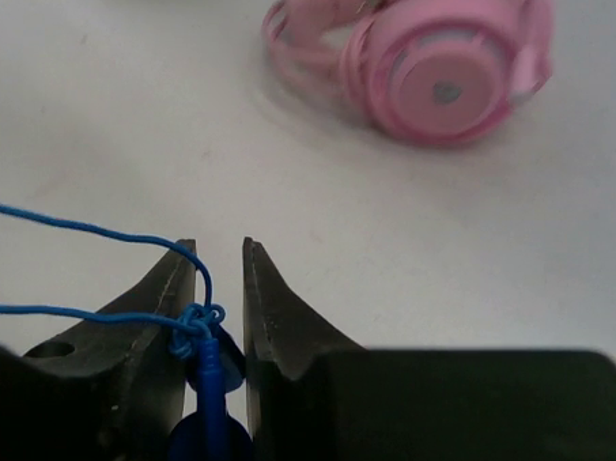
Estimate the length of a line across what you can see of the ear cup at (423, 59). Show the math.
Real size ≈ 8.4 cm
Edges: (368, 52), (509, 71)
Size in pixels = √((509 - 368)² + (71 - 52)²) = 142 px
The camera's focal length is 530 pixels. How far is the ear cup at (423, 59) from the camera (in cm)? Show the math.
Depth = focal length · real size / size in pixels = 530 · 8.4 / 142 = 31.4 cm
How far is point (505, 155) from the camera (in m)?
0.365
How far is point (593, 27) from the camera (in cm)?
46.9
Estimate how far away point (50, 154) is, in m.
0.384
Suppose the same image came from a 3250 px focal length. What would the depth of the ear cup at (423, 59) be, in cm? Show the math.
Depth = focal length · real size / size in pixels = 3250 · 8.4 / 142 = 192.3 cm
